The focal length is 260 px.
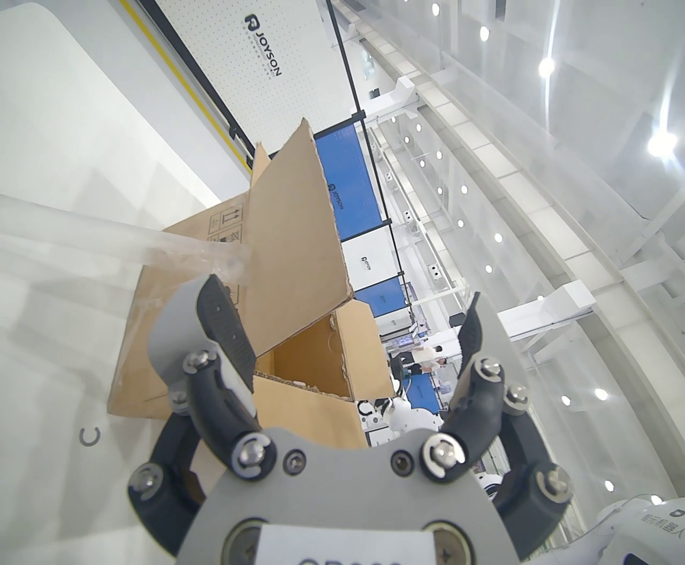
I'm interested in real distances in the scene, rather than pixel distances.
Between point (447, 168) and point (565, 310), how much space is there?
436.5 centimetres

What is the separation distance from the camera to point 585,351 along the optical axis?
4.294 m

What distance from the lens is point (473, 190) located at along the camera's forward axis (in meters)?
5.891

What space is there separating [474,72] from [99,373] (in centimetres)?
737.6

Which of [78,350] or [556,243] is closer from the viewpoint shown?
[78,350]

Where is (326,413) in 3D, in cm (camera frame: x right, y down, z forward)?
(-2.7, 15.9, 30.8)

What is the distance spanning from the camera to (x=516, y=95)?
4525 mm

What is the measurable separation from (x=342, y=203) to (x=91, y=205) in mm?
2893

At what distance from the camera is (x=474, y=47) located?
4875 millimetres

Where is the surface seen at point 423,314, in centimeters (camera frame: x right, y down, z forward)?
(191.8, 81.2, 657.7)

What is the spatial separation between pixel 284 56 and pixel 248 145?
772 mm

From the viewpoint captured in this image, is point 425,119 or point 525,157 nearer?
point 525,157

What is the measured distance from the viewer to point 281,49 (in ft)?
5.779

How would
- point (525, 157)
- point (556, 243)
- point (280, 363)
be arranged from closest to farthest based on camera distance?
point (280, 363) < point (556, 243) < point (525, 157)

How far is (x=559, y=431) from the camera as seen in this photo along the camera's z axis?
494.7 centimetres

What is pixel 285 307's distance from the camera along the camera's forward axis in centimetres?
19.5

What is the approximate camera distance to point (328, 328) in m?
0.528

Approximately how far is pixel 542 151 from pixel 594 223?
5.208 feet

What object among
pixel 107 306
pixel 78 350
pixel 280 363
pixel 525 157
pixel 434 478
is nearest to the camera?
pixel 434 478

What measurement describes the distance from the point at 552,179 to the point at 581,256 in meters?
1.514

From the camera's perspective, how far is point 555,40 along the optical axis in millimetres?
3459

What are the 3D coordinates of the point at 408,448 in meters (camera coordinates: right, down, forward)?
(0.015, 0.041, 0.061)

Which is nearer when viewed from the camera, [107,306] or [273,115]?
[107,306]
